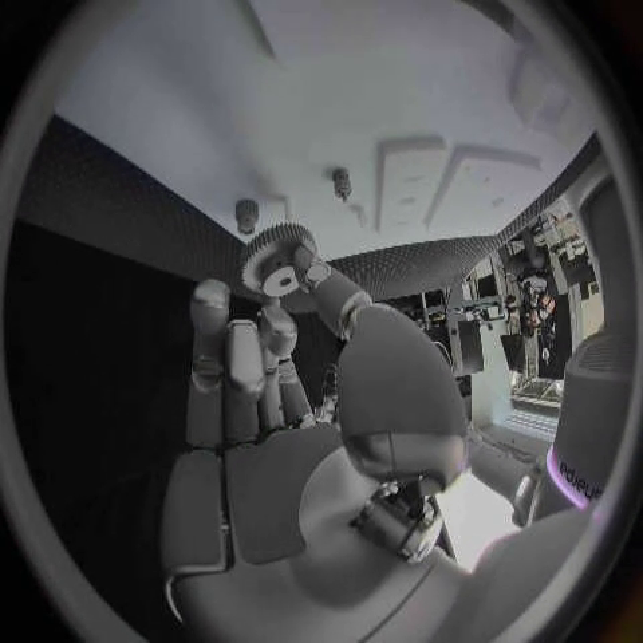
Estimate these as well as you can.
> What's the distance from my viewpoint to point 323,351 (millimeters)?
2346 mm from the camera.
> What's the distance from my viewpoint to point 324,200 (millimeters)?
160 mm from the camera.
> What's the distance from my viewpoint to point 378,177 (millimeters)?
134 mm from the camera.
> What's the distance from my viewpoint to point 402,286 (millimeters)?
497 mm from the camera.
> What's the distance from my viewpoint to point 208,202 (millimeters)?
134 mm from the camera.
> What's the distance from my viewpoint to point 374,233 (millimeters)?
226 mm from the camera.
